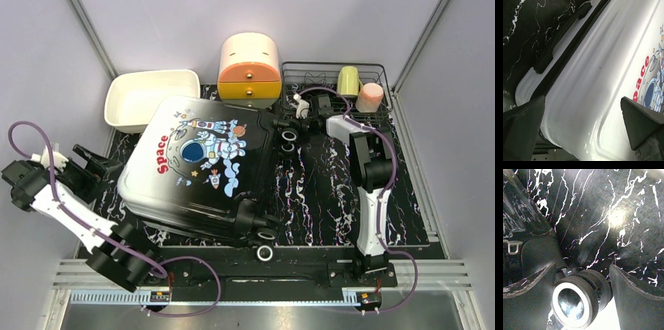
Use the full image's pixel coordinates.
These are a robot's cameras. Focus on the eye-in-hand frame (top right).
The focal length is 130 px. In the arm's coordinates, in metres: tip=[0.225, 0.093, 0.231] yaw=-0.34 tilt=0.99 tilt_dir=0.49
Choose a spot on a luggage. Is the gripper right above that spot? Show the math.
Luggage: pixel (587, 110)
Spot straight below the gripper: (514, 75)
Error right in the picture: about 0.017 m
Error up in the picture: about -0.023 m
Picture right, in the arm's axes = (cos(yaw), sin(yaw)) = (cos(-0.34), sin(-0.34)) = (0.943, -0.333)
Picture up, in the arm's axes = (-sin(yaw), cos(yaw)) = (0.333, 0.943)
Move = error right * picture right + error up * picture up = 0.017 * (0.943, -0.333) + (-0.023) * (0.333, 0.943) = (0.008, -0.027) m
Target = tip + move = (0.225, 0.093) + (0.008, -0.027) = (0.233, 0.066) m
Length of the move = sqrt(0.008^2 + (-0.027)^2) = 0.028 m
Lined up (within 0.02 m)? 0.028 >= 0.02, so no
